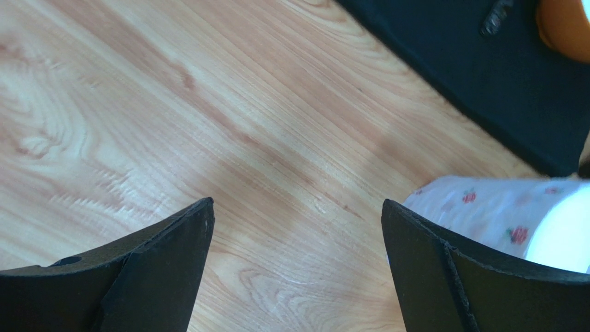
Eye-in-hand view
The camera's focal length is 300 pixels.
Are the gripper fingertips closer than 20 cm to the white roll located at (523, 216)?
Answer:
Yes
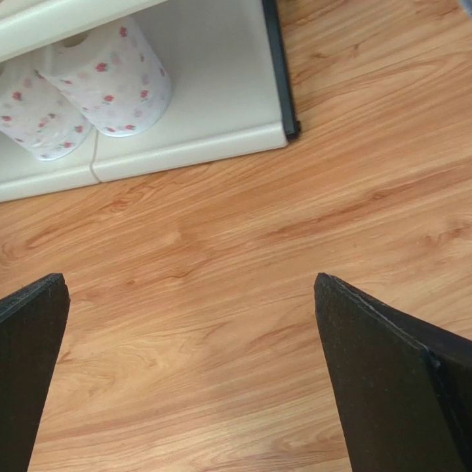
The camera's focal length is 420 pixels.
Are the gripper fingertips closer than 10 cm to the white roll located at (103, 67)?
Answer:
No
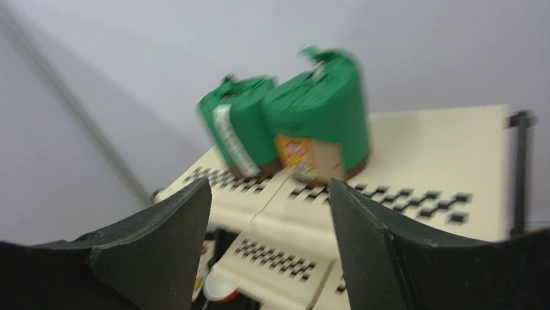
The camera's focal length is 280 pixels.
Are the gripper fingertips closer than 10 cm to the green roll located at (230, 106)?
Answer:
No
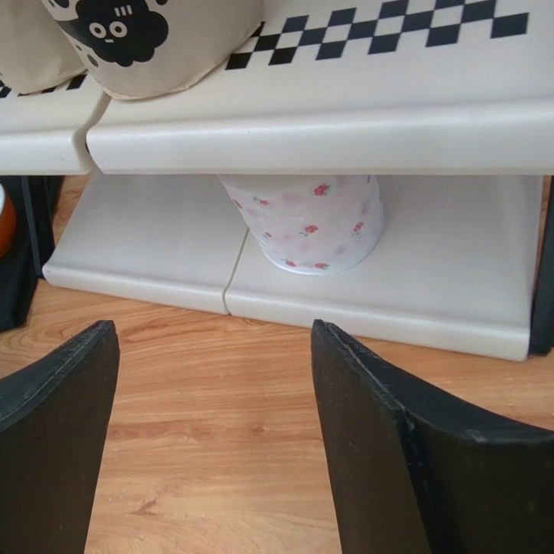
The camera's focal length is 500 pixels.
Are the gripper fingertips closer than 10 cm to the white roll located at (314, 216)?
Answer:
No
